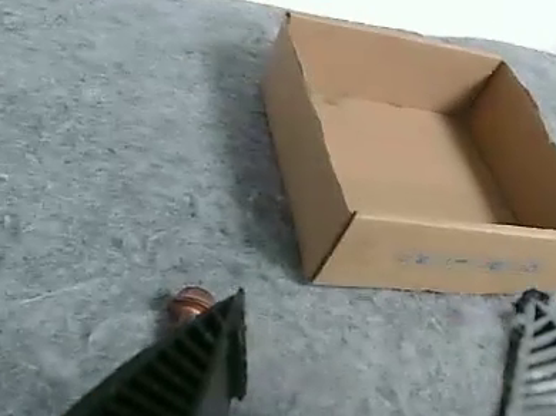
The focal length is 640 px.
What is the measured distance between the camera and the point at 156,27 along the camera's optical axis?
15.53 inches

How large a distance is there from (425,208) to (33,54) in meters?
0.230

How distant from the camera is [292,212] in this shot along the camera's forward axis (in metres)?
0.322

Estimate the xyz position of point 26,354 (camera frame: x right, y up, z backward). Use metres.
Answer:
(-0.093, -0.054, -0.240)

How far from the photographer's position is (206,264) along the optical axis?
0.962 ft

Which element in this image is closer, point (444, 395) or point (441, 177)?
point (444, 395)

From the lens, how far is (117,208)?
298mm

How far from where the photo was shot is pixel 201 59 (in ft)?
1.281

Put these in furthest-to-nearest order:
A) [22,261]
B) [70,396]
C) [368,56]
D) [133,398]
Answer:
1. [368,56]
2. [22,261]
3. [70,396]
4. [133,398]

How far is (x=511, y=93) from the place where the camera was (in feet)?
1.295

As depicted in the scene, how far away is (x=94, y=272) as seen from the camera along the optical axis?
0.272 meters

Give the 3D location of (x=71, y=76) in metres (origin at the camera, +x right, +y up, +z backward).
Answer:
(-0.109, 0.070, -0.344)

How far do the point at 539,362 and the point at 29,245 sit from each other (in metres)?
0.225

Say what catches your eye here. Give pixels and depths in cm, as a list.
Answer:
- box (474, 255): 29.8 cm

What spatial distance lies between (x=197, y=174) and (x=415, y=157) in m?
0.143

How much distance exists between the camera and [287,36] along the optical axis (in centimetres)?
35.1

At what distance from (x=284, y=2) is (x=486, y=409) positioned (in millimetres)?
304

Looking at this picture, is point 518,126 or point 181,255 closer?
point 181,255
